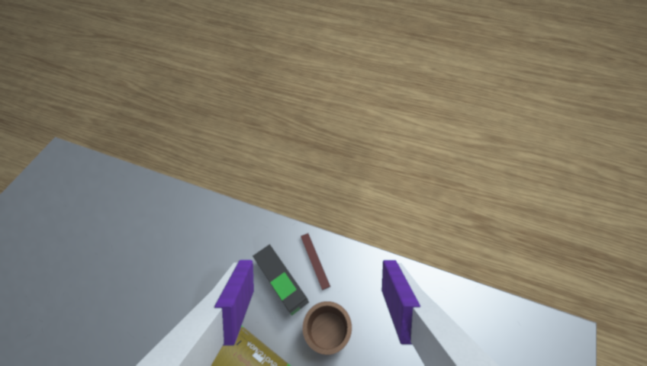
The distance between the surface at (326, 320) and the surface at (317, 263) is 6.4 cm.
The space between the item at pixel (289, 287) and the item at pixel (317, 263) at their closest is 1.9 cm.
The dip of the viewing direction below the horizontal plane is 60 deg.
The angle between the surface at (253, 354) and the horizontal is 43 deg.
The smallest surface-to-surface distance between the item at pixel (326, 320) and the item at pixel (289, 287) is 1.2 cm.
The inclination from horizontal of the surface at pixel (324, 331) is 0 deg.
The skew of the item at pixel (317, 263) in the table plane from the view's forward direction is 18 deg.
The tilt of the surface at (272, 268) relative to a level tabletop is 0 deg.
